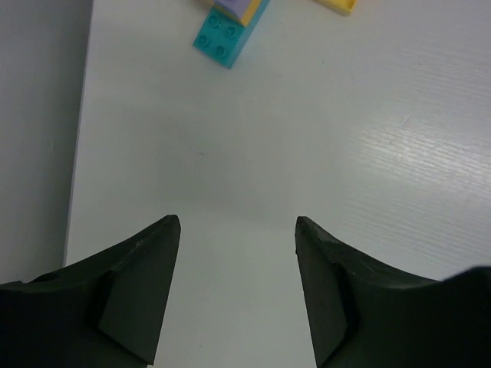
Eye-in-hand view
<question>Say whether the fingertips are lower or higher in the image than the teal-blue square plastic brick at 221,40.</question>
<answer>lower</answer>
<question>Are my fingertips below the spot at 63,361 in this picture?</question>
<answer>no</answer>
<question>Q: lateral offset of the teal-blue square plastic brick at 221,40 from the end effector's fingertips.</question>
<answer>left by 1.4 cm</answer>
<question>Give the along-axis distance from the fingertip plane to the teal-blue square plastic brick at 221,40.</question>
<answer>roughly 15.3 cm</answer>
